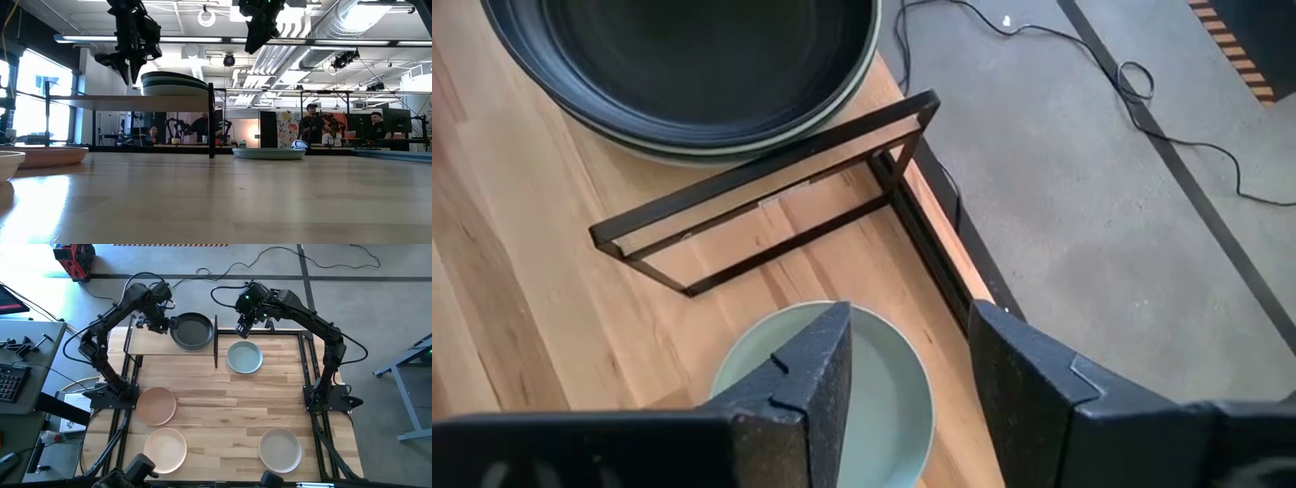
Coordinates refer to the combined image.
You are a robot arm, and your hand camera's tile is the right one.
Aim at the pale green plate @ [886, 396] image vertical direction	down
the pale green plate @ [886, 396] offset from fingertips along pointing direction (mm)	224
